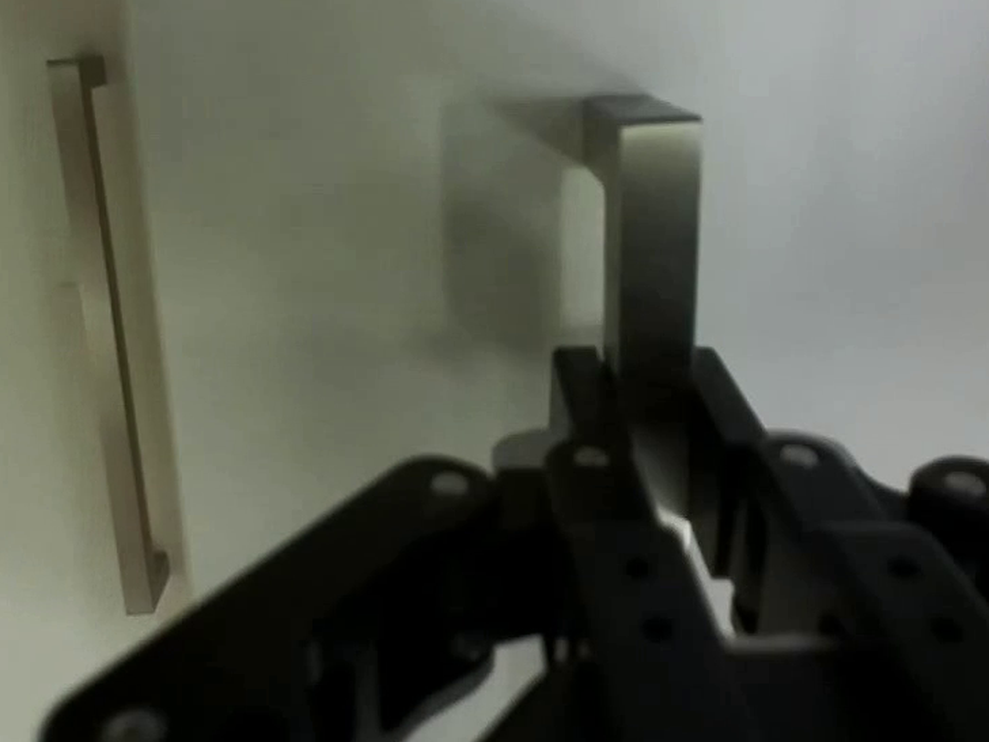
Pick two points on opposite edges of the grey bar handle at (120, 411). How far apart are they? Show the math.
True size ≈ 24.9 cm
Edge pixels: (74, 57), (147, 612)
Size in pixels = √((147 − 74)² + (612 − 57)²) = 560 px
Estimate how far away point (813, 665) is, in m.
0.09
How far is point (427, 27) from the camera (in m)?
0.18
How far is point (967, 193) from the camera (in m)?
0.19
